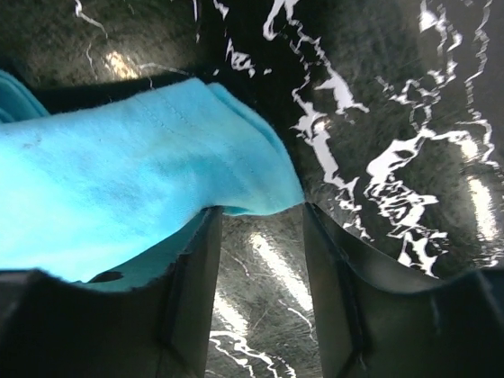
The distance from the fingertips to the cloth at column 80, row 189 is 7.0 centimeters.
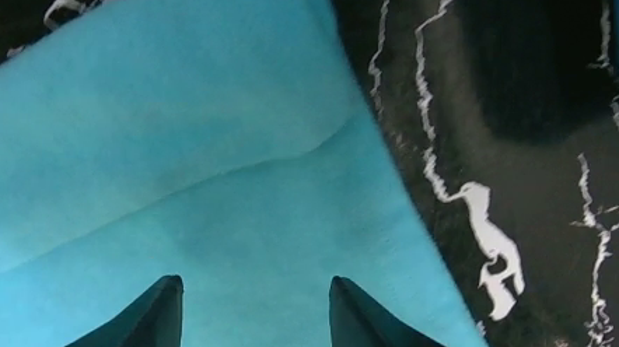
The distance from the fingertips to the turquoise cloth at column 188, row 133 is 4.6 centimeters.
